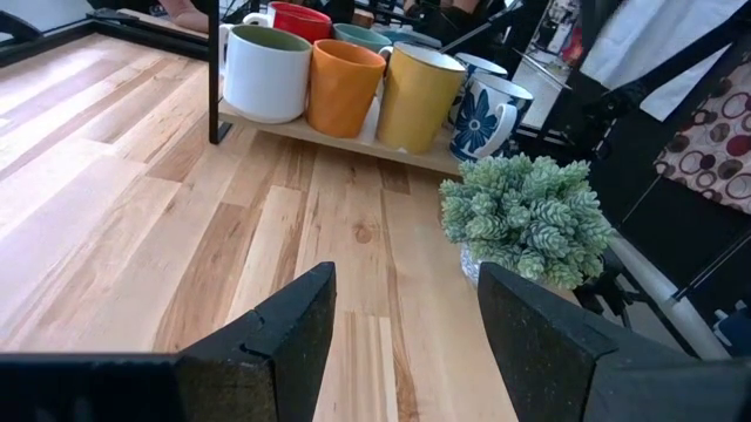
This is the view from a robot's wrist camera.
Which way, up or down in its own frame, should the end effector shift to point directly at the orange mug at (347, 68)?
up
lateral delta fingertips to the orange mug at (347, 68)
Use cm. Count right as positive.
-4.5
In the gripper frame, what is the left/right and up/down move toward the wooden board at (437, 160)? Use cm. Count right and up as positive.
(6.8, -5.1)
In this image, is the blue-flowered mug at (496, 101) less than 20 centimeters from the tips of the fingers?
No
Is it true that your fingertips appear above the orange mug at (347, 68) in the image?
No
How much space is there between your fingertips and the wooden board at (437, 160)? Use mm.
422
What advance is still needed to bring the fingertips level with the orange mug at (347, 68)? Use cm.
35.7
